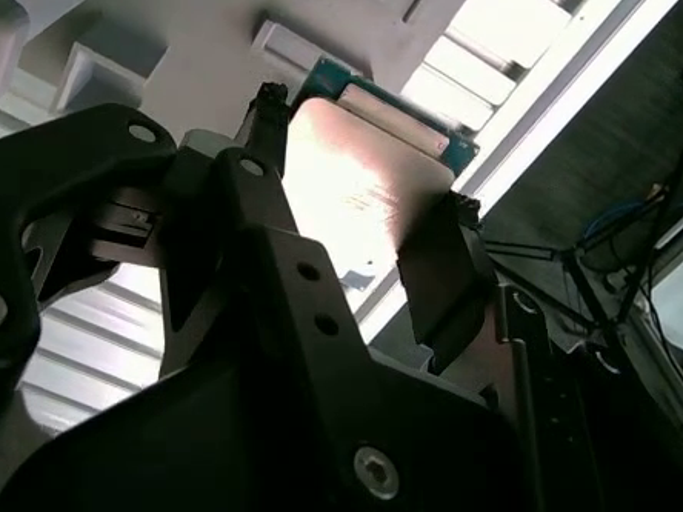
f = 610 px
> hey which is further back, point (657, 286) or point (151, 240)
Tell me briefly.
Point (657, 286), by depth.
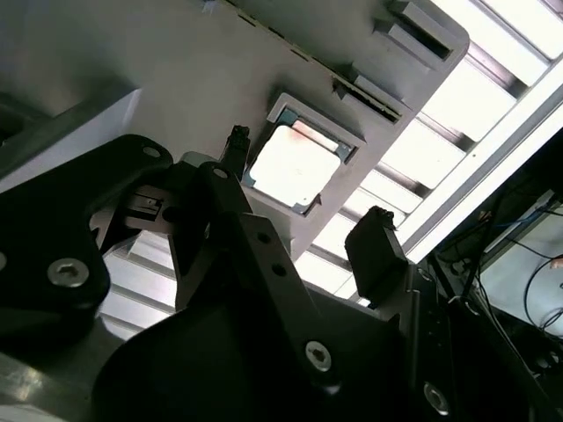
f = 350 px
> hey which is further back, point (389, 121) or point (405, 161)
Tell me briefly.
Point (405, 161), by depth.
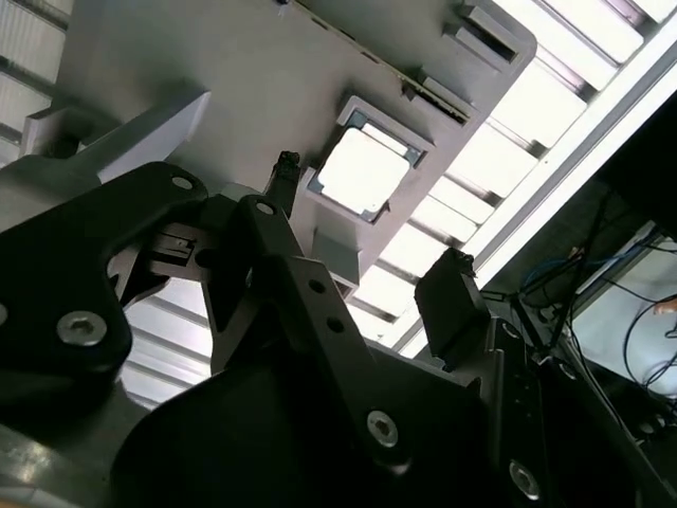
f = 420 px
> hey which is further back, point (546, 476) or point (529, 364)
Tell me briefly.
Point (529, 364), by depth.
